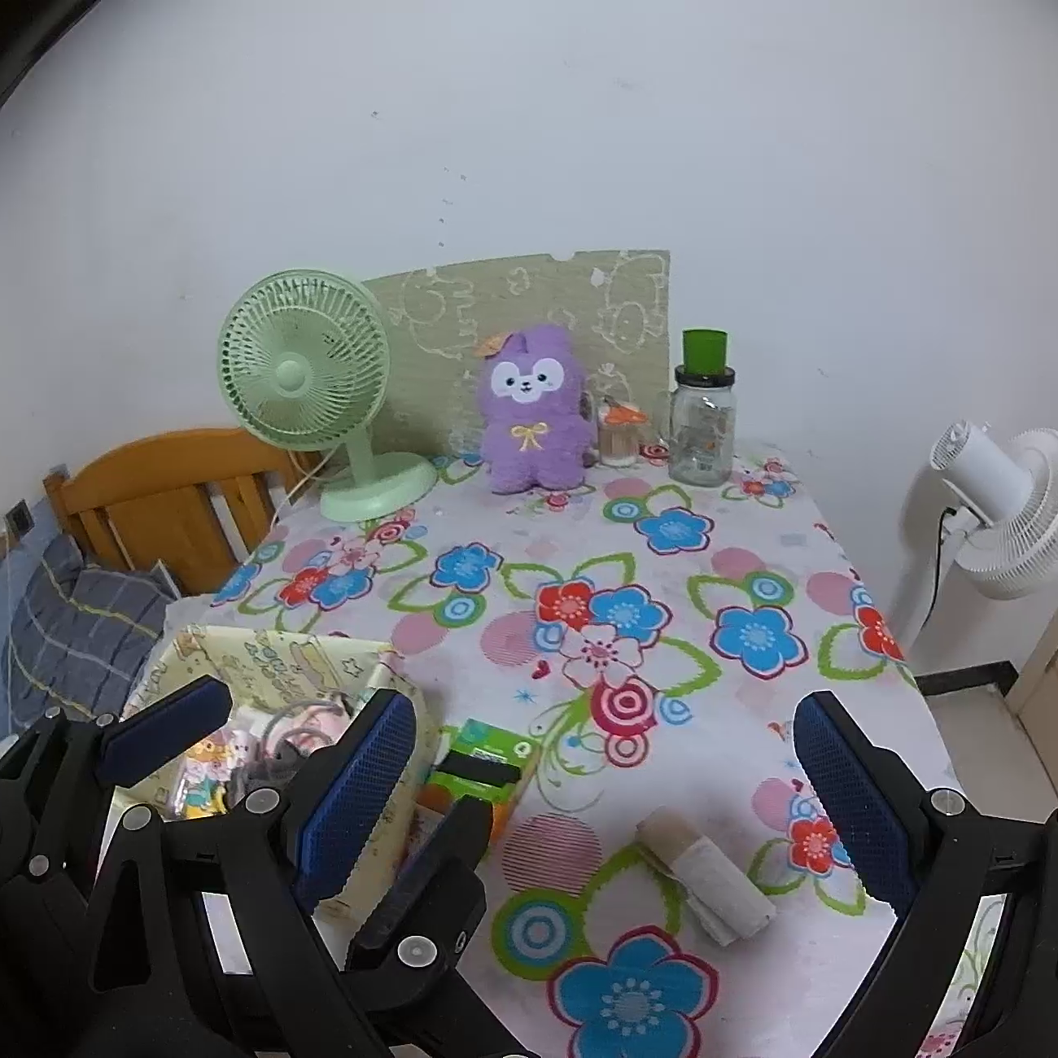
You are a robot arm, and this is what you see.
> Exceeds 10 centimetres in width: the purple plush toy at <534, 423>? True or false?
True.
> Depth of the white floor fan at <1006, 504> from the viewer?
56.1 centimetres.
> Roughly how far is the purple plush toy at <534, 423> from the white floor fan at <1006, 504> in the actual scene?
68.7 centimetres.
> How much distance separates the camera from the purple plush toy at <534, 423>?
59.1 centimetres.
